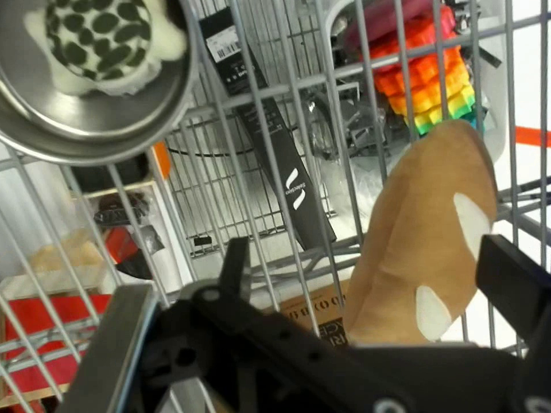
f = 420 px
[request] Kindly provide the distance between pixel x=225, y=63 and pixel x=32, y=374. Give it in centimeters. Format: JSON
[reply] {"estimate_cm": 47.6}
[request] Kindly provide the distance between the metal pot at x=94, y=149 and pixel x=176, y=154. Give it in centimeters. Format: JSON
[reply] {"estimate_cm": 65.5}
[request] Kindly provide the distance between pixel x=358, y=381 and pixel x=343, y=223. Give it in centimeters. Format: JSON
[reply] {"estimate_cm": 74.4}
